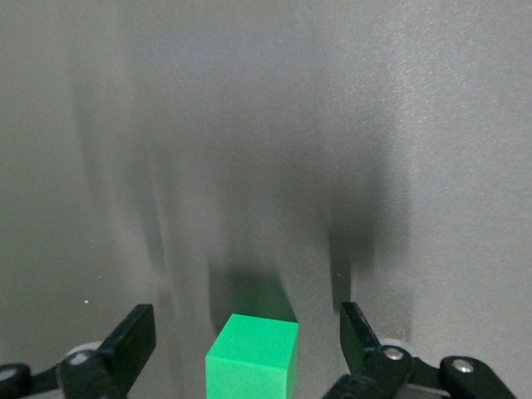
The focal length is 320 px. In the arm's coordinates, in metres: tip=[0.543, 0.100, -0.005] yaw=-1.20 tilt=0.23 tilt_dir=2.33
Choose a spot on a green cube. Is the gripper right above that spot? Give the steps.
Green cube: at (252, 357)
Spot straight below the gripper: (248, 324)
Error right in the picture ≈ 0.009 m
Error up in the picture ≈ 0.002 m
Picture right, in the arm's axes = (cos(yaw), sin(yaw)) = (cos(-1.20), sin(-1.20)) = (0.362, -0.932)
Picture up, in the arm's axes = (-sin(yaw), cos(yaw)) = (0.932, 0.362)
Move = error right × picture right + error up × picture up = 0.009 × (0.362, -0.932) + 0.002 × (0.932, 0.362) = (0.005, -0.008) m
New position = tip + move = (0.543, 0.100) + (0.005, -0.008) = (0.548, 0.092) m
Length of the move = √(0.005² + (-0.008)²) = 0.009 m
Lined up (within 0.02 m)? 0.009 < 0.02, so yes
